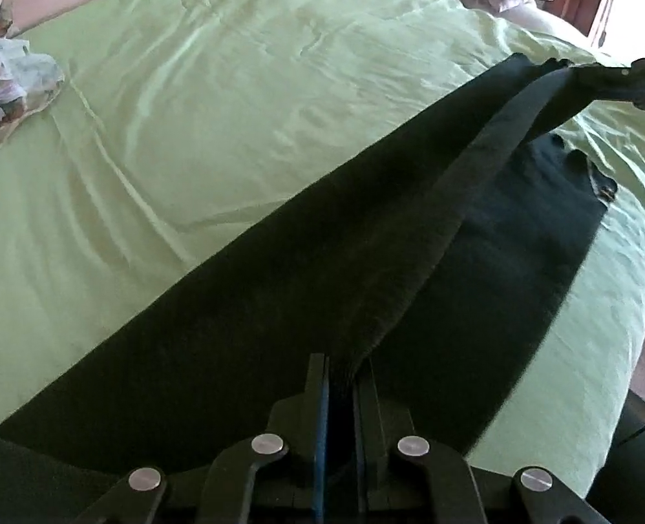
Which would the camera see as farther away: the spot at pixel (101,117) or the spot at pixel (299,325)?
Answer: the spot at pixel (101,117)
What's the camera depth reading for the spot at pixel (478,265)? Roughly is fine. Say it as you would aloud.
Answer: twenty-two centimetres
Does the camera see the spot at pixel (241,215) at a greater distance than the spot at pixel (434,273)? Write 1 for yes and 0 for no.
Answer: 1
From where this photo was taken, how far away is the spot at pixel (43,86)? Roughly is fine. Say it as you would aloud.
Answer: thirty-three centimetres
